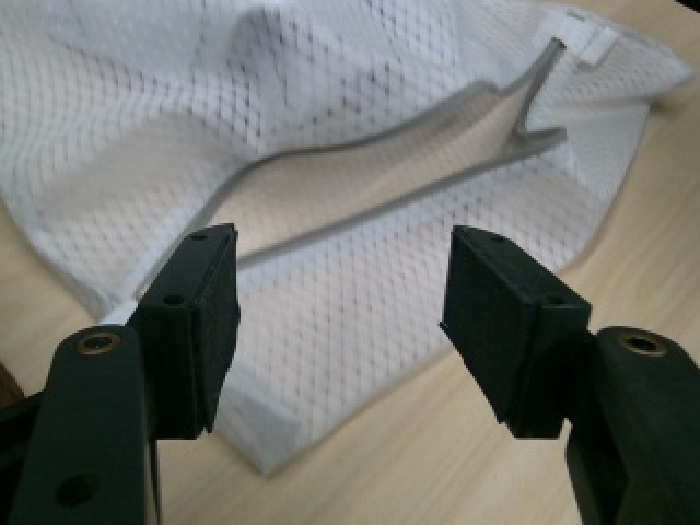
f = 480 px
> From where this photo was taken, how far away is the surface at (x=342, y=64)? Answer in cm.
18.8
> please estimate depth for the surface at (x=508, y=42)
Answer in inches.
12.6
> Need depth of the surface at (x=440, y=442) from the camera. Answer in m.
0.180
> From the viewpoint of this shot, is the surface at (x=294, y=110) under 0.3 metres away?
Yes
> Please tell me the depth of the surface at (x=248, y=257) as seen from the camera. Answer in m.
0.202
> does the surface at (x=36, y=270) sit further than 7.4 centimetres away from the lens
Yes
